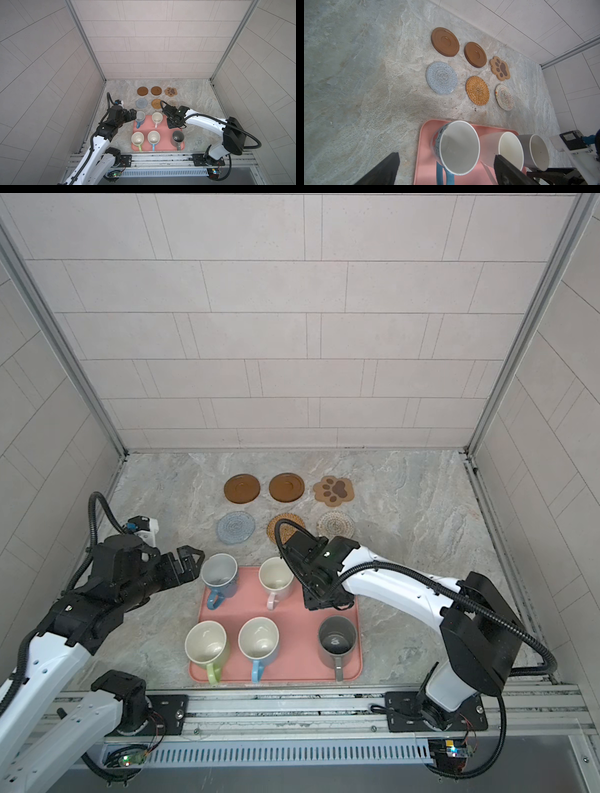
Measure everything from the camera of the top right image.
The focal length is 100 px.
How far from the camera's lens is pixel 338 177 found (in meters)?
0.181

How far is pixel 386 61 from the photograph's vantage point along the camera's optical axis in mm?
274

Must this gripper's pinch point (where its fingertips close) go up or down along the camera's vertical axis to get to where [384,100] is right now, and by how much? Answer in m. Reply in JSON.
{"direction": "up", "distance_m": 0.047}

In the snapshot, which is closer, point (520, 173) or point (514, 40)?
point (520, 173)

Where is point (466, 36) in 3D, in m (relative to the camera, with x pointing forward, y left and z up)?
(0.454, -0.087, 0.251)

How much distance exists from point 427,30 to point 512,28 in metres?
0.454

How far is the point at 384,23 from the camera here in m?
0.304

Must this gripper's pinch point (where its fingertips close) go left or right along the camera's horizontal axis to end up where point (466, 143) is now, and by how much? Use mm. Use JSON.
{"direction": "right", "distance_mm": 41}

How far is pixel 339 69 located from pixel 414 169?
10.42 inches

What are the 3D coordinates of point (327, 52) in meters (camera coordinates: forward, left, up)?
(0.226, 0.259, 0.093)

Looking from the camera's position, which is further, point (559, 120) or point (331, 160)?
point (559, 120)

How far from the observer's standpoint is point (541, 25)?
51.0cm

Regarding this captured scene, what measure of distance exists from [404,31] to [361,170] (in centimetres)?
34.7

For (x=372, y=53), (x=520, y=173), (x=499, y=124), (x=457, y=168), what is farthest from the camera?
(x=499, y=124)

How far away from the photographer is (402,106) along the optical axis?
26.0 centimetres

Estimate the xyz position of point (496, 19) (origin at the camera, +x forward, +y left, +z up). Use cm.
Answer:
(49.7, -23.5, 35.4)

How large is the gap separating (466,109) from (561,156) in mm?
574

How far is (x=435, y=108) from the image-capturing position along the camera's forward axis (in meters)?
0.296

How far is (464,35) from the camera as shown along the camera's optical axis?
45.0 centimetres

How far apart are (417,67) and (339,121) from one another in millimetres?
205

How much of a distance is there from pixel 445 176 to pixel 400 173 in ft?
0.340

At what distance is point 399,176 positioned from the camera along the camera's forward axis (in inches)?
8.60

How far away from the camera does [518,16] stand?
0.483m

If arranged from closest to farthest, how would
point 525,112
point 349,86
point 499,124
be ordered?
point 349,86, point 499,124, point 525,112

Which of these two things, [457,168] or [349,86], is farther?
[349,86]

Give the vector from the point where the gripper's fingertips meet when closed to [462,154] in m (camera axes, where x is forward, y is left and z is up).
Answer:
(0.120, -0.033, -0.058)

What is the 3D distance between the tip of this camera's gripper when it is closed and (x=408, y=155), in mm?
180
